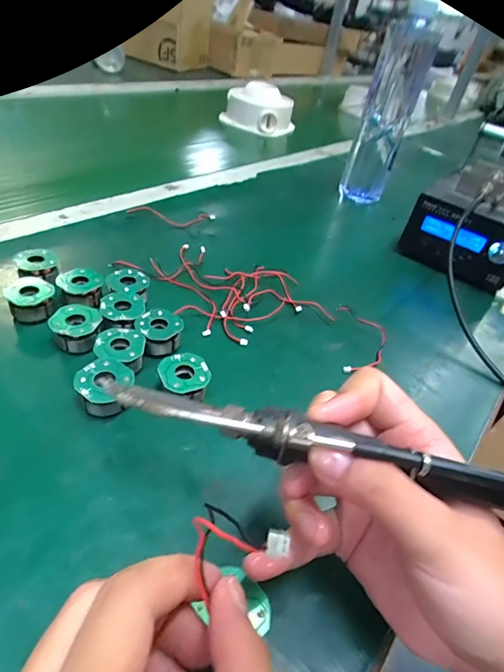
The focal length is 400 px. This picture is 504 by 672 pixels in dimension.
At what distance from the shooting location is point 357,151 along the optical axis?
0.548m

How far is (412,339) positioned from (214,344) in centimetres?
20.1

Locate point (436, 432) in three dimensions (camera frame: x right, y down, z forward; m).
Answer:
(0.078, 0.041, 0.169)

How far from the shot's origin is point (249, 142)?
0.809m

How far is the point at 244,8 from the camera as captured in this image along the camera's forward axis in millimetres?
1038

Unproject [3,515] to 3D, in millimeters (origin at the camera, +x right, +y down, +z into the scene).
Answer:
(-119, 86, 192)

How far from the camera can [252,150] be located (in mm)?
824

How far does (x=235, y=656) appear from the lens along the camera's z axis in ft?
0.363

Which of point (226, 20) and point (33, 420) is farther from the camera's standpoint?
point (226, 20)

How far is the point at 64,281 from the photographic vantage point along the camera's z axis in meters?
0.297

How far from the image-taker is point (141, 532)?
0.196 meters

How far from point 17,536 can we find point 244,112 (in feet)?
2.627

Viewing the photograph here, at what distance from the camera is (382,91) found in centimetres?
49.6

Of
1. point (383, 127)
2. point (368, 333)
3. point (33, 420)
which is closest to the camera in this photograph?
point (33, 420)

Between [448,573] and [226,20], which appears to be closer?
[448,573]

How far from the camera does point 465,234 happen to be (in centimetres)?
42.0

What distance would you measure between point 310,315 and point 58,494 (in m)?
0.227

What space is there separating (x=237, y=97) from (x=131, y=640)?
2.824 feet

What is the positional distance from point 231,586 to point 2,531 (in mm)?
125

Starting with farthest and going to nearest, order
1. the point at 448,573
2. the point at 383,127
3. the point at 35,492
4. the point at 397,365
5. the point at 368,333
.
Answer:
1. the point at 383,127
2. the point at 397,365
3. the point at 368,333
4. the point at 35,492
5. the point at 448,573

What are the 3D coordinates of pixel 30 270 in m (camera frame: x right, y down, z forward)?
(-0.171, -0.050, 0.308)

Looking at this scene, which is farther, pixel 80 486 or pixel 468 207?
pixel 468 207

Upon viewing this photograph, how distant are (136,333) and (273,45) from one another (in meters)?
1.235
